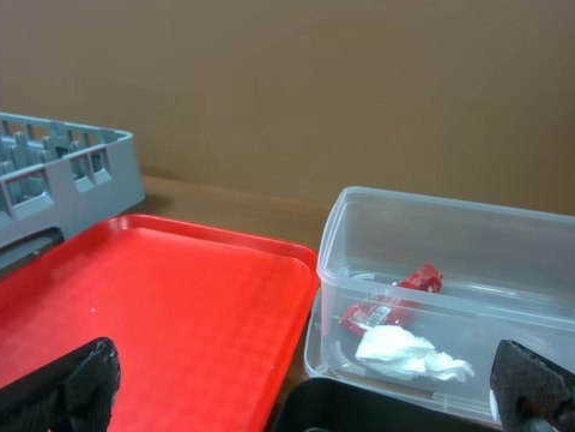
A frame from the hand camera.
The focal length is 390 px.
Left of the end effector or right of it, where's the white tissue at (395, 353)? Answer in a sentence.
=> To bring the tool in line with the white tissue at (395, 353), nudge it right.
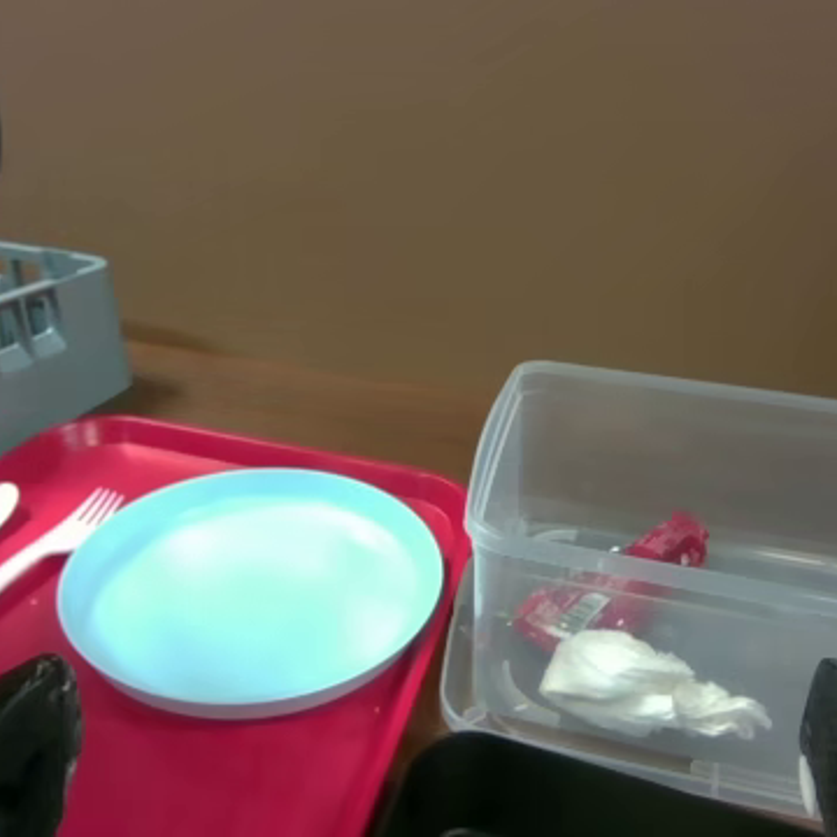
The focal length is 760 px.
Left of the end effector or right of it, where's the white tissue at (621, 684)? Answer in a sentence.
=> To bring the tool in line with the white tissue at (621, 684), nudge it right.
